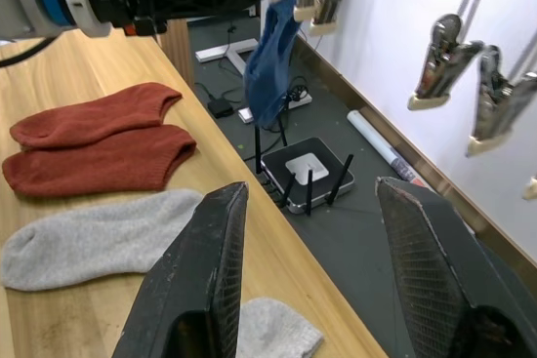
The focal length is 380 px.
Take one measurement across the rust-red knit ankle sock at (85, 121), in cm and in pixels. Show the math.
Real size ≈ 19.0 cm
Edge pixels: (17, 140), (181, 96)
Size in pixels = √((181 - 17)² + (140 - 96)²) = 170 px
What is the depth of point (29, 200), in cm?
37.6
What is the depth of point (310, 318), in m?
0.315
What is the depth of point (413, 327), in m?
0.080
